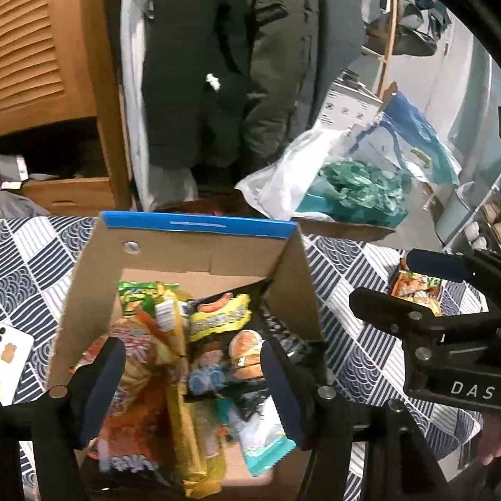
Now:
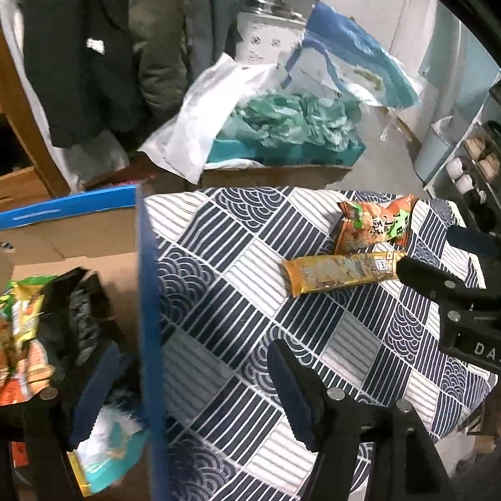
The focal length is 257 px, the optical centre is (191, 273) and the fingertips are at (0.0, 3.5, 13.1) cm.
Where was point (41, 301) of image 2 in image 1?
[245, 300]
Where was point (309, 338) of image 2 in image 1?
[376, 357]
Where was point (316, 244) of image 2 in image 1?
[379, 288]
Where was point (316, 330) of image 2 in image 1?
[380, 352]
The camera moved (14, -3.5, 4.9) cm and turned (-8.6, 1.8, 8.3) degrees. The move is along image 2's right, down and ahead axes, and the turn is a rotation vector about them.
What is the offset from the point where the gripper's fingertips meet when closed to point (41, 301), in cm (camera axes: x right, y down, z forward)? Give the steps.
Same point in image 1: (245, 300)
Lens distortion: too large to triangulate
Estimated depth ≈ 15.3 cm
Right of the camera ≈ -10.2 cm
Down from the camera ≈ 1.9 cm
From the fingertips = (right, down, depth) - fingertips = (-10.2, 1.9, 15.3) - (0.0, 3.5, 13.1) = (-10.2, -1.6, 2.2) cm
Would closing now pinch that exact spot? no
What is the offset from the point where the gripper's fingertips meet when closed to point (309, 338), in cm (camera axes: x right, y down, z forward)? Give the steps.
Same point in image 1: (376, 357)
Lens distortion: too large to triangulate
Estimated depth ≈ 25.9 cm
Right of the camera ≈ 13.2 cm
Down from the camera ≈ 7.2 cm
From the fingertips = (right, down, depth) - fingertips = (13.2, 7.2, 25.9) - (0.0, 3.5, 13.1) = (13.2, 3.7, 12.8) cm
Would closing now pinch that exact spot? no
